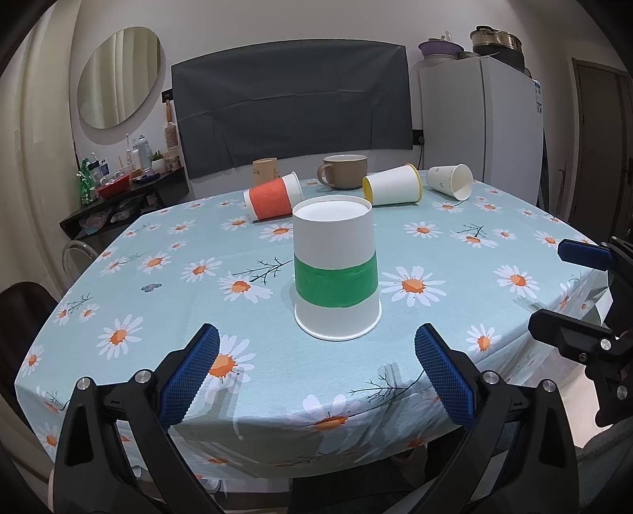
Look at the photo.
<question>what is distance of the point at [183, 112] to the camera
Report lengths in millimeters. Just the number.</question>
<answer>869</answer>
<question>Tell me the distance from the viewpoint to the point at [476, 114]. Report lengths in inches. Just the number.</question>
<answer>27.6</answer>
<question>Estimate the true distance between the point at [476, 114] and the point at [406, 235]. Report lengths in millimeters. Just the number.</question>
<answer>859</answer>
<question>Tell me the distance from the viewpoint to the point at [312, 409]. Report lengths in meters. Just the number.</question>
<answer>0.128</answer>
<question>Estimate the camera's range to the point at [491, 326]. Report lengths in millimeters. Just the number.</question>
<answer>159</answer>
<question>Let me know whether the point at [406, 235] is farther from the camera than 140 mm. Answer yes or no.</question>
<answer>Yes</answer>
